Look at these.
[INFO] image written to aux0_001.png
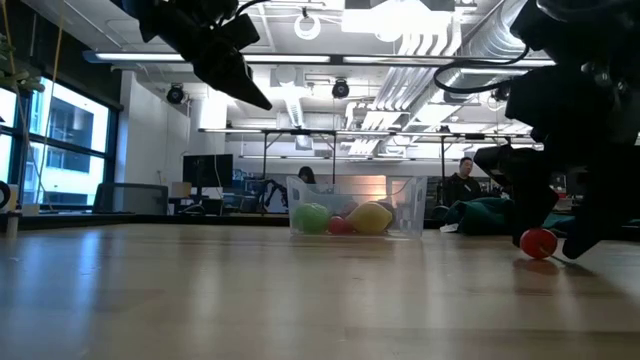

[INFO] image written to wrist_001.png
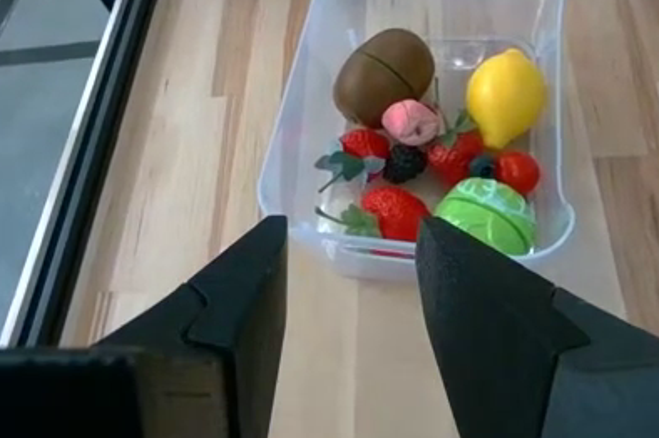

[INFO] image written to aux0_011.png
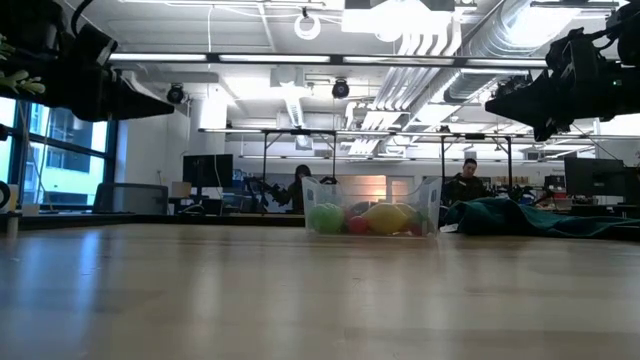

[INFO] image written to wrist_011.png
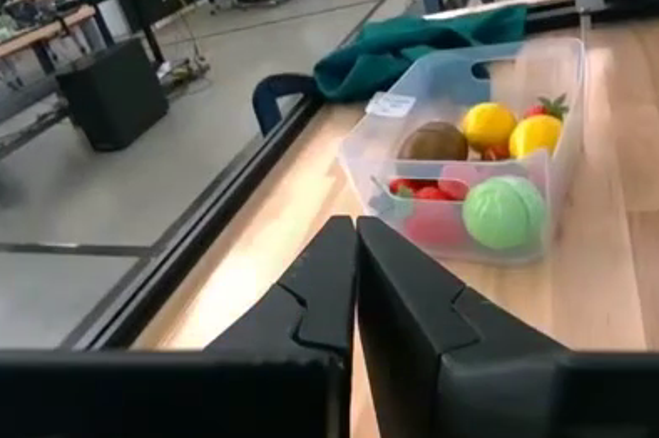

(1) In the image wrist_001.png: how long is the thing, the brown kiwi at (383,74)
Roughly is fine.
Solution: 0.06 meters
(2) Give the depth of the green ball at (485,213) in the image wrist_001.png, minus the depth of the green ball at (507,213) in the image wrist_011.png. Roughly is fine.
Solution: -0.06 meters
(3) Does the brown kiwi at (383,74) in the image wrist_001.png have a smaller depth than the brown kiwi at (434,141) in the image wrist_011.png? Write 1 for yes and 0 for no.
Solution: 1
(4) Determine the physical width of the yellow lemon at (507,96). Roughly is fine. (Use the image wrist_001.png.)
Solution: 0.04 meters
